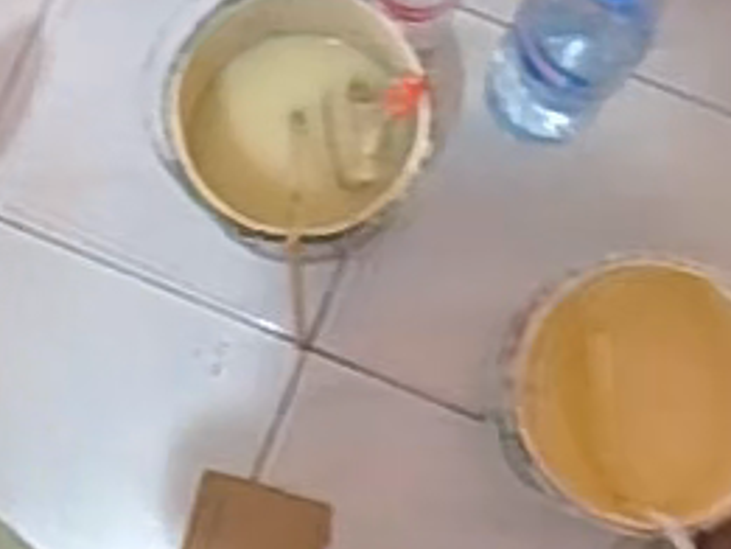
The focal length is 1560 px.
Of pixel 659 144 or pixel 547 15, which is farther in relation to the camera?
pixel 659 144

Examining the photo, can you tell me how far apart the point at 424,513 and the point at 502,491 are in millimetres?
67

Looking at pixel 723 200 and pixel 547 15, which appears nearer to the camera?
pixel 547 15

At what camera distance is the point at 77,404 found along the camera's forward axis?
131.3cm

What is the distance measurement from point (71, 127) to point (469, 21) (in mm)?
353

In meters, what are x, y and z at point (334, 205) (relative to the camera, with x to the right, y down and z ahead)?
(-0.025, -0.056, 1.281)

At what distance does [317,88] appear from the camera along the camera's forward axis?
127.7 centimetres

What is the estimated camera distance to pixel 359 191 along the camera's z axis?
1.270 m

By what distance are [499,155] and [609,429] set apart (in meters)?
0.238

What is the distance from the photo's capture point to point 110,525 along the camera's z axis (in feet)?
4.288

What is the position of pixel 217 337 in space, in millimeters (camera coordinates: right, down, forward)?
(-124, 52, 1311)

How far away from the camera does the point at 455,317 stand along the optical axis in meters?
1.314

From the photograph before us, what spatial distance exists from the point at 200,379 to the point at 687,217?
1.397 ft

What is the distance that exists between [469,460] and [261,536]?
18.1 cm

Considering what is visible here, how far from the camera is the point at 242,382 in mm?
1310

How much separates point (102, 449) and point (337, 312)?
0.226 meters

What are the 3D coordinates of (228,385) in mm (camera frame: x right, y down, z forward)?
(-114, 91, 1309)

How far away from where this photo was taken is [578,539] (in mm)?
1297

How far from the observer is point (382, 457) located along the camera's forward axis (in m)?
1.312

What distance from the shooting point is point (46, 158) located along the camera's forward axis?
1322 millimetres
